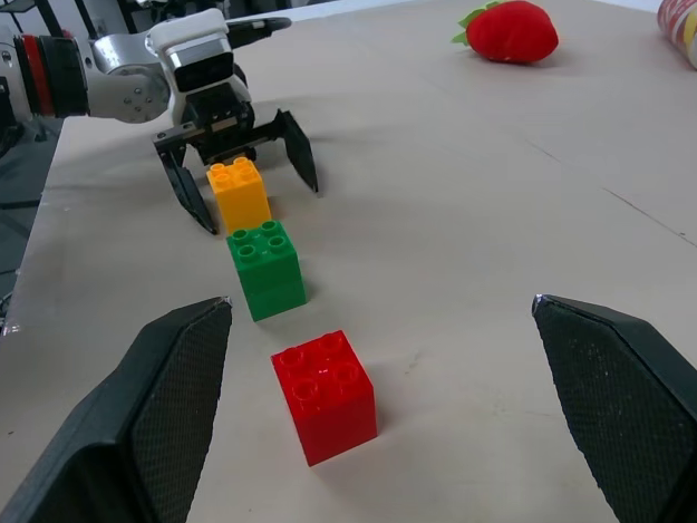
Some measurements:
**pixel (296,419) or pixel (186,223) nearer to camera
Answer in JSON.**
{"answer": "pixel (296,419)"}

**Which of pixel (133,161) or pixel (666,360) is the shorter distance from the camera? Answer in JSON.**
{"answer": "pixel (666,360)"}

**camera to pixel (71,236) distance pls
Answer in cm. Answer in JSON.**
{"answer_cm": 30.5}

**From the camera, how far is pixel (205,258)? Answer in cm. Answer in JSON.**
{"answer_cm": 27.1}

